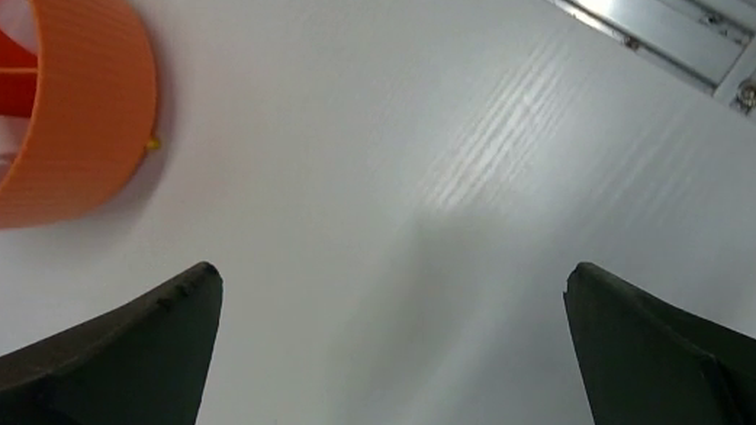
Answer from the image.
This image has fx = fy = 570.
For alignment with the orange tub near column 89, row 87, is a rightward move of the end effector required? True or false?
False
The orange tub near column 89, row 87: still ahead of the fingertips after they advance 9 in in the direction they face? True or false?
False
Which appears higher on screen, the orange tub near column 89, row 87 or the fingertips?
The orange tub near column 89, row 87
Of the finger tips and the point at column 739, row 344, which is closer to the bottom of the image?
The point at column 739, row 344
